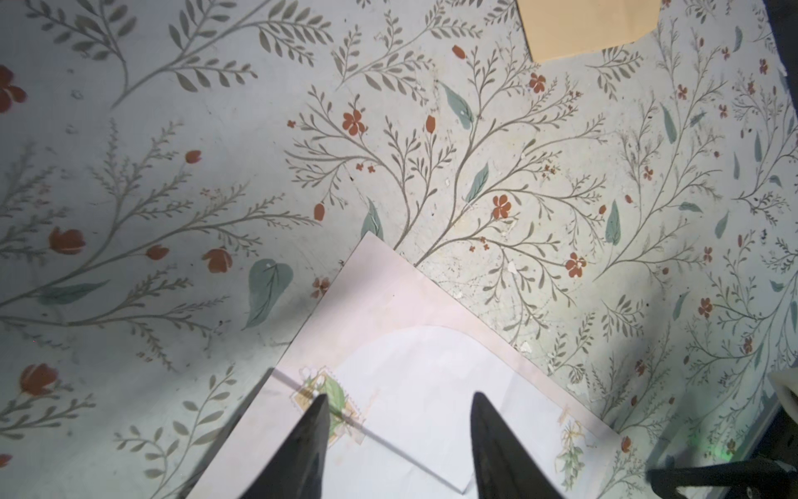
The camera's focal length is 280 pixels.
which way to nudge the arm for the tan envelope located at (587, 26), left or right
right

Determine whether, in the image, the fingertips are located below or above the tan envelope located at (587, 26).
below

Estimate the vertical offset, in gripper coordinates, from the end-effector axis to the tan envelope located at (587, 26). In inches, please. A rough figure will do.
up: 5

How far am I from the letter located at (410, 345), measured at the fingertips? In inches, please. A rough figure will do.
3

